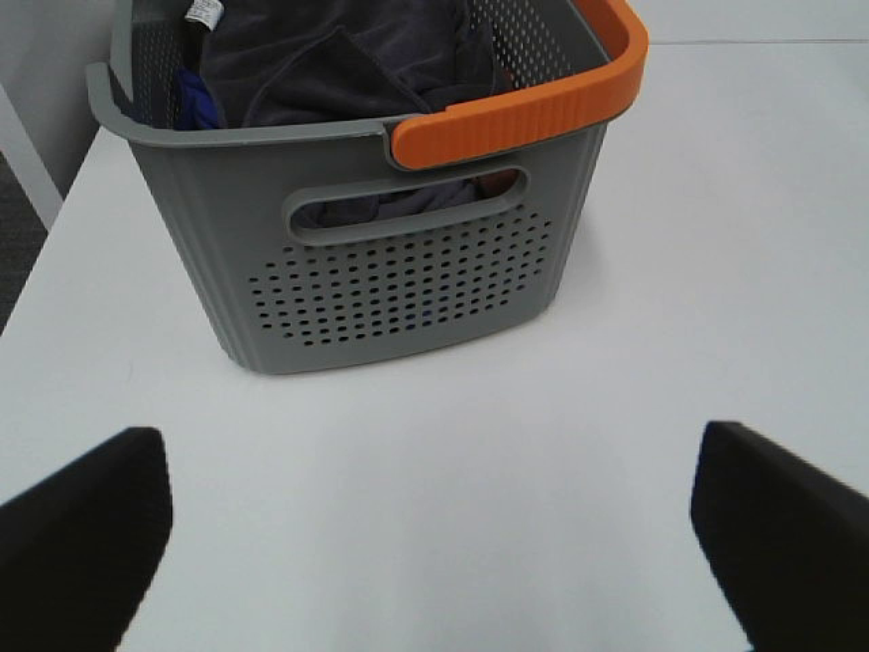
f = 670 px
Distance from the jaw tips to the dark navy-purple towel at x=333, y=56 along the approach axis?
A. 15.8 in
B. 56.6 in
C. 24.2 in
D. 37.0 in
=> A.
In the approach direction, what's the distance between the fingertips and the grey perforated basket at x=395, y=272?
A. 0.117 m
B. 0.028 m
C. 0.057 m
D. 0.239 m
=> D.
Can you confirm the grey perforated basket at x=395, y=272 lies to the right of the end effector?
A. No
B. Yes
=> A.
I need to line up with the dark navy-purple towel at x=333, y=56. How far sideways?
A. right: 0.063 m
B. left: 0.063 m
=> B.
